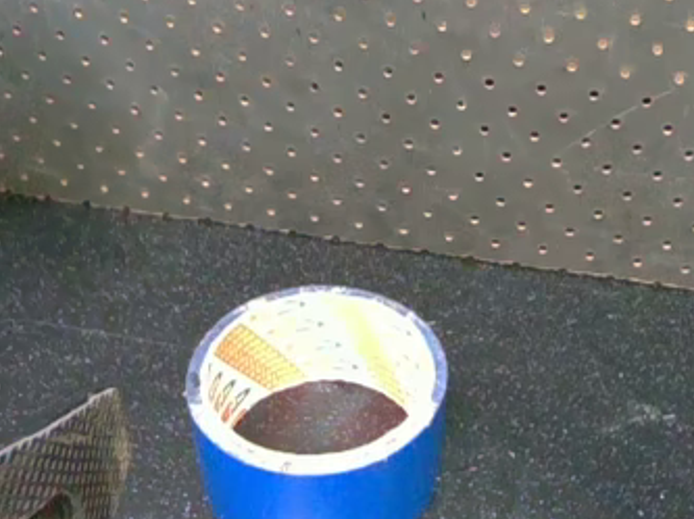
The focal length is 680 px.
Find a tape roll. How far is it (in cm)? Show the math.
Location: (328, 495)
Opposite edges: (192, 418), (442, 418)
Size in pixels = 442 - 192 = 250 px
Real size ≈ 8.2 cm
Depth = focal length * real size / size in pixels = 680 * 8.2 / 250 = 22.3 cm
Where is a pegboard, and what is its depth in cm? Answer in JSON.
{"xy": [684, 51], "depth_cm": 31.9}
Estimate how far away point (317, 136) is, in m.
0.369
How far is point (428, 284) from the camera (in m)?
0.367
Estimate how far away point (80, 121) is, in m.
0.387
